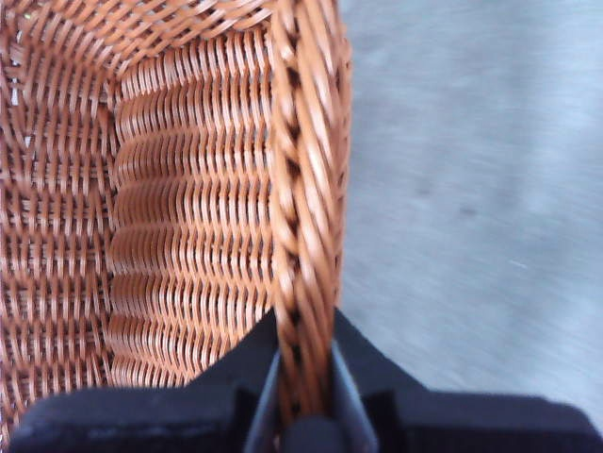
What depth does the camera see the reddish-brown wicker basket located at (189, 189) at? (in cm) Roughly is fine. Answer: 21 cm from the camera.
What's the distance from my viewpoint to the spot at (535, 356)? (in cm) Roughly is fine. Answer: Roughly 20 cm from the viewpoint.
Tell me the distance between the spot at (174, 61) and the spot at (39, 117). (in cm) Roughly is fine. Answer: Just about 7 cm.
